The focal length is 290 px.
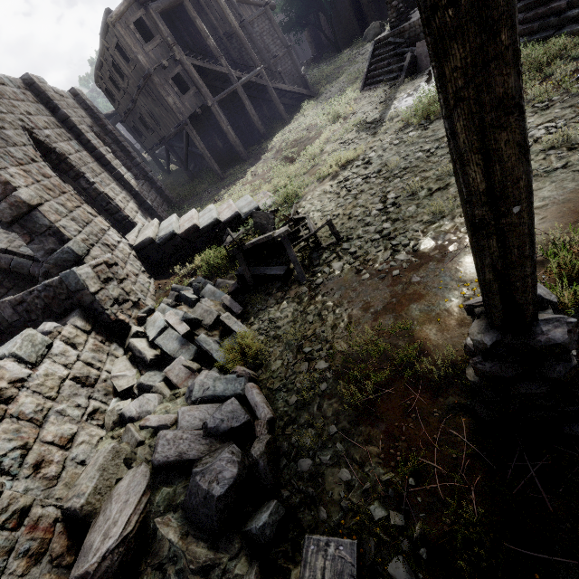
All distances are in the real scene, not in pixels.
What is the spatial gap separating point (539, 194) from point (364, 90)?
14.6 meters

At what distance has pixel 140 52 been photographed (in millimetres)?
16031

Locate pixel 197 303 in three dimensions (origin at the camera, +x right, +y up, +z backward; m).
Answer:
(-2.14, -0.33, -6.75)

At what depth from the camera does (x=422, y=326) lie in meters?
3.92

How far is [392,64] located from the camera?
1390 centimetres

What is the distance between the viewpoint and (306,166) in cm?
1177

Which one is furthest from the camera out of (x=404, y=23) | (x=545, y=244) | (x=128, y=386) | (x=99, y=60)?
(x=99, y=60)

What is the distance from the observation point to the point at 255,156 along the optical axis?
788 inches

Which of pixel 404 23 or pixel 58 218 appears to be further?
pixel 404 23

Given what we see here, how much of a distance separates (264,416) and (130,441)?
78.3 inches

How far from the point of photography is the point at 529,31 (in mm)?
8141

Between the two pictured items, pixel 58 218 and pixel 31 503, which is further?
pixel 58 218

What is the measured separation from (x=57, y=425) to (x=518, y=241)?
5.78 meters

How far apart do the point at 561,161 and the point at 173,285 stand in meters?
9.25

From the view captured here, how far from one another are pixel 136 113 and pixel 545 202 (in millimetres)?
25520

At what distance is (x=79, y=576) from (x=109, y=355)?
3843 millimetres

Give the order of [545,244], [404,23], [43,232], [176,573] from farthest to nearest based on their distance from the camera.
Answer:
[404,23] > [43,232] > [545,244] > [176,573]

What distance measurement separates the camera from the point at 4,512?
114 inches

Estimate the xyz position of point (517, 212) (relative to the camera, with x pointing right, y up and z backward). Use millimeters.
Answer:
(1178, 401, -1499)

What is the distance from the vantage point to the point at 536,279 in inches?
69.1

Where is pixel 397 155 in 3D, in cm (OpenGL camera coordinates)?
(298, 370, -798)

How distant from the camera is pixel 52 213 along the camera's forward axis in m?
7.19

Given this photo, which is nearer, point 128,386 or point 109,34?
point 128,386
